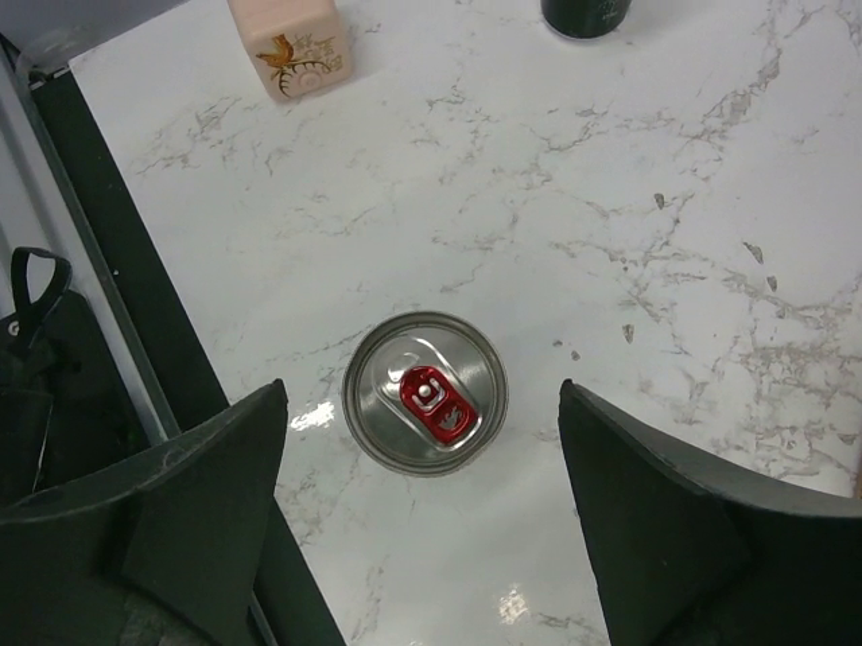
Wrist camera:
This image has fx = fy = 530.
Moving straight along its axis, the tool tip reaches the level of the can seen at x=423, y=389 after 1.1 cm.
